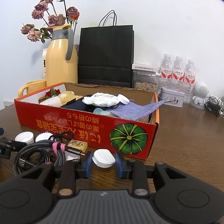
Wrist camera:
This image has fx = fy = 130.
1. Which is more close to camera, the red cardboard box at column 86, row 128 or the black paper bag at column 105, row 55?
The red cardboard box.
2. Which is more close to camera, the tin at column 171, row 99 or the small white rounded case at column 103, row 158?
The small white rounded case.
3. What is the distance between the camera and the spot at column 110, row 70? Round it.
55 cm.
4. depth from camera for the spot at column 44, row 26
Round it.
63 cm.
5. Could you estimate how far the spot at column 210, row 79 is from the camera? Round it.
53 cm.
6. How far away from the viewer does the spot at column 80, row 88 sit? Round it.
44 cm.
